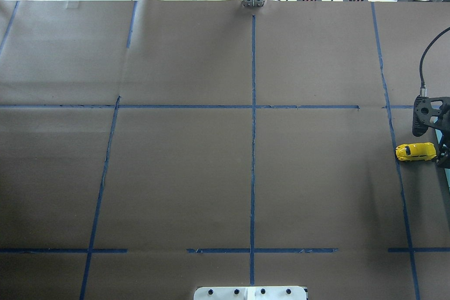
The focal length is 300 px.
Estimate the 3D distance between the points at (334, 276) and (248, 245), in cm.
22.2
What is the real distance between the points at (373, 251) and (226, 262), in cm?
36.6
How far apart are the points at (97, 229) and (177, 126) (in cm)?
33.4
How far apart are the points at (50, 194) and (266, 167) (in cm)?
56.9
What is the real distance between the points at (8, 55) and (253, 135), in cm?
80.7
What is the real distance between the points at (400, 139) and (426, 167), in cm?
9.9
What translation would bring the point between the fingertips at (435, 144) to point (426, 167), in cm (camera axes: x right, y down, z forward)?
1.7, 6.3, 7.4
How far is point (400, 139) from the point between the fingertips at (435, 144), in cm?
11.1
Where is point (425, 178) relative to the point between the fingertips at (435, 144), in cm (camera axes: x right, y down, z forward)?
1.1, 9.2, 6.6
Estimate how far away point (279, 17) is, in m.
1.021
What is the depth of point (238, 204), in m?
0.797
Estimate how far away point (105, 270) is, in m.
0.736
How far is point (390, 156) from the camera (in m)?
0.849
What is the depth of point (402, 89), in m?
0.928
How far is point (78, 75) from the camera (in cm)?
93.2
